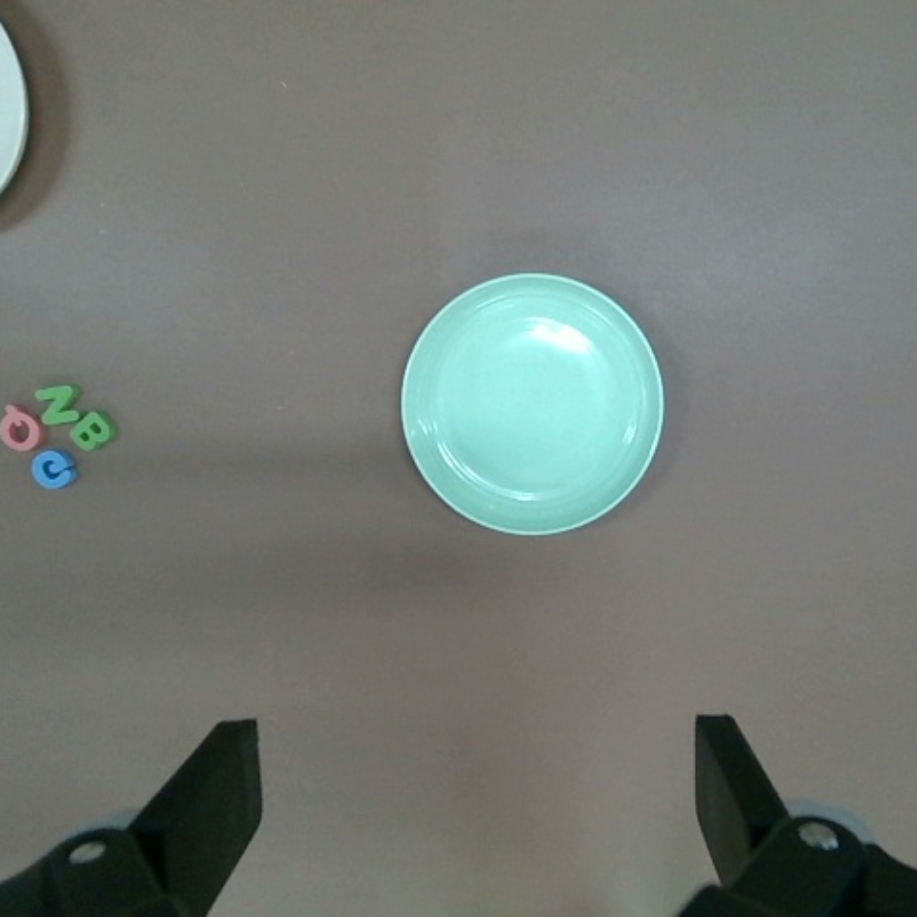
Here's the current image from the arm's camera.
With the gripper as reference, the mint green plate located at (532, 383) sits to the right.
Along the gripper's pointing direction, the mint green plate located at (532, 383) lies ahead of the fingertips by 42.5 centimeters.
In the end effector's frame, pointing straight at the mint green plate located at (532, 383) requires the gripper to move up.
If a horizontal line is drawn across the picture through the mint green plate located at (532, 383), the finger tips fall below it.
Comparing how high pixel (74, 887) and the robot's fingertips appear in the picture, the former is lower.
